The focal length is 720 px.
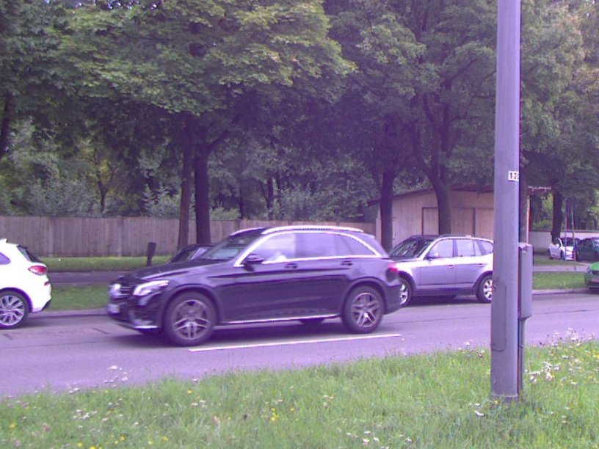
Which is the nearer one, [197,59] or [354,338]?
[354,338]

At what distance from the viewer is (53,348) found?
29.9ft

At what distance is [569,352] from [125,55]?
11.5 metres

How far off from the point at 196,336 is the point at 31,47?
35.9ft

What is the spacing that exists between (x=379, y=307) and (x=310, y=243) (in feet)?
4.88

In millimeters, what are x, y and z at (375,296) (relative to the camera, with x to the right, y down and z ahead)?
(1225, 1102, 11572)

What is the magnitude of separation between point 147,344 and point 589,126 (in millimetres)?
22665

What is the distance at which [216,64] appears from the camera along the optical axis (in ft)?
50.0

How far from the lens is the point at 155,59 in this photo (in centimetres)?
1519

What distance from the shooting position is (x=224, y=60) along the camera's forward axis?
1508 centimetres

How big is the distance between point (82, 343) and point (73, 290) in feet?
22.8

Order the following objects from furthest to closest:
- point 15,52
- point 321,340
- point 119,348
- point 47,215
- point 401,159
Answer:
1. point 47,215
2. point 401,159
3. point 15,52
4. point 321,340
5. point 119,348

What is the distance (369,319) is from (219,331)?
2863 millimetres

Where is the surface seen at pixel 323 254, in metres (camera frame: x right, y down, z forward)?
(0.38, 0.45, 11.34)

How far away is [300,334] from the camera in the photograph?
34.1ft

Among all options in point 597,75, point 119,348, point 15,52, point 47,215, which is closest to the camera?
point 119,348

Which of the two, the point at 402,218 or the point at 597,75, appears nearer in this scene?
the point at 597,75

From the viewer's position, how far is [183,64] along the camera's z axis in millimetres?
14986

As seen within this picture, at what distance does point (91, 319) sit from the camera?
1291 cm

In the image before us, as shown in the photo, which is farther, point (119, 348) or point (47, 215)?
point (47, 215)

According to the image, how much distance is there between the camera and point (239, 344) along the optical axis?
9.72m

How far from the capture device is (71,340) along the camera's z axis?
10.1 meters

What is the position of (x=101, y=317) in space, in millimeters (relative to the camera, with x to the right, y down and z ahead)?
(-3559, 1614, 13256)
